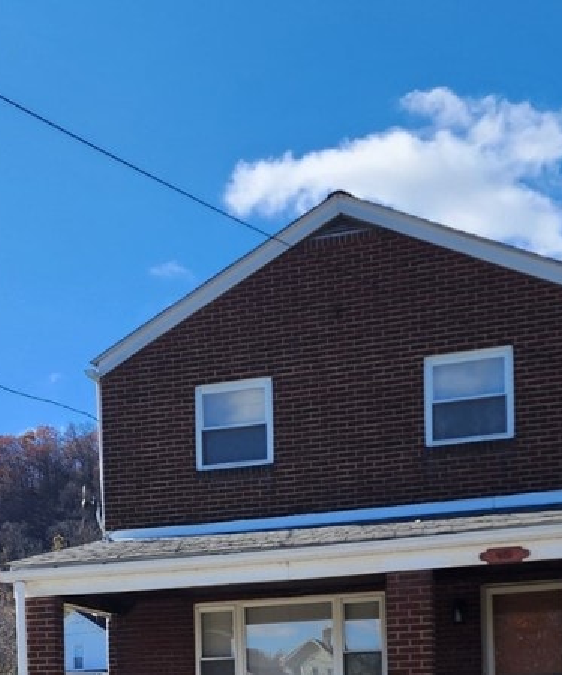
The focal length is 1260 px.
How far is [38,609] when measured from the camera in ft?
43.8

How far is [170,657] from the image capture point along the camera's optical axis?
582 inches

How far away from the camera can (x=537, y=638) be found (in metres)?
13.4

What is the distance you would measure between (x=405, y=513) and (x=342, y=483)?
0.85 m

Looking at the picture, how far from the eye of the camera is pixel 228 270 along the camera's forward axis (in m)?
15.3

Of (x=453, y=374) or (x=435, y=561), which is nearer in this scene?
(x=435, y=561)

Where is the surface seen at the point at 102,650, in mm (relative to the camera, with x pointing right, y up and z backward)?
(-8897, -15610, -61758)

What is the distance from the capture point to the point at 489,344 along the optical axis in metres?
14.1

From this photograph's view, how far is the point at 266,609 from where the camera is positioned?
14666 millimetres

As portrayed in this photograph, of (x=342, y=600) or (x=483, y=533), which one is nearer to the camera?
(x=483, y=533)

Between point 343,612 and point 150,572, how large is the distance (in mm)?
2613

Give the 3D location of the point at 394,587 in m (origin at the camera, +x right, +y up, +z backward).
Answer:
(1.10, -2.41, -12.11)

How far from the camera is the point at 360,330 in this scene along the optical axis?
14.7 meters

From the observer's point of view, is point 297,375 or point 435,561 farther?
point 297,375

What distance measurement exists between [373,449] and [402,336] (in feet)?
4.35

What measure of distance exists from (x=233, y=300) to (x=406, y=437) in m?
2.79

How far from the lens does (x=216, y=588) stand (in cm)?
1468

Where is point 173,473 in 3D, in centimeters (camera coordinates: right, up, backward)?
(-131, -165, -1520)

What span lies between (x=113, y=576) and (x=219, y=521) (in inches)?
83.1

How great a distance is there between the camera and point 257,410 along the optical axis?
1506cm

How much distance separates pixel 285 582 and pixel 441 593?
183 centimetres
